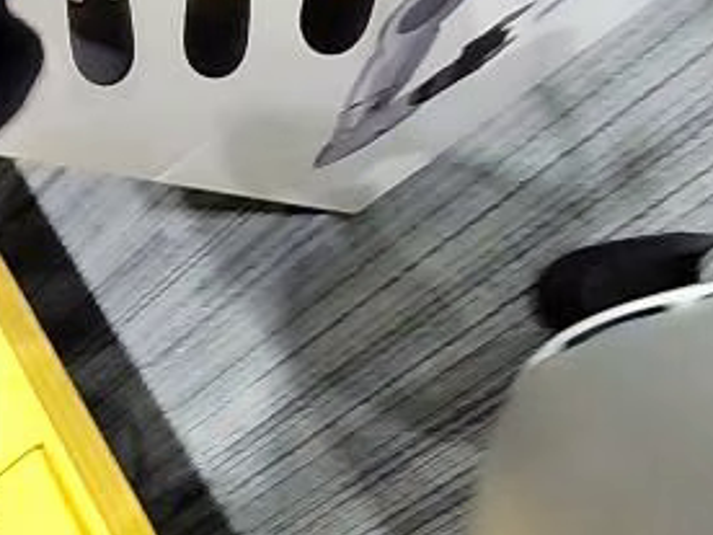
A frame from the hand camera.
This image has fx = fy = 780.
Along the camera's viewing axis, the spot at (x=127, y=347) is 68.8 centimetres out.
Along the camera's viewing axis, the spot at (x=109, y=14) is 14.2 centimetres out.
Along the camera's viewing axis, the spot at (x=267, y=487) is 65.7 centimetres out.
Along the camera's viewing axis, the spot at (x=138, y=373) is 68.7 centimetres out.
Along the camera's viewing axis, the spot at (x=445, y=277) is 60.6 centimetres out.
